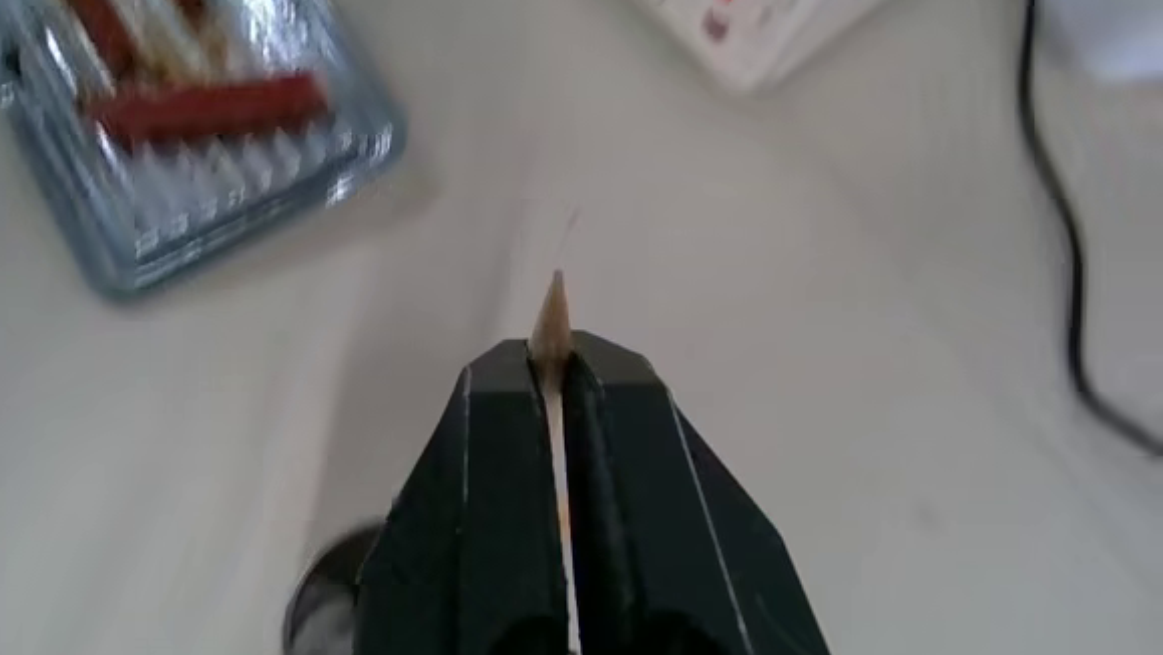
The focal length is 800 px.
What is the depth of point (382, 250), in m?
0.33
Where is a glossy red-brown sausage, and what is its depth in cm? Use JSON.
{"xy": [201, 113], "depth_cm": 32.0}
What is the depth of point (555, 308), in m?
0.10
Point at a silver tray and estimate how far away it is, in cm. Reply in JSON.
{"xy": [143, 213], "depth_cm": 31.4}
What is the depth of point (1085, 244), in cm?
38.2
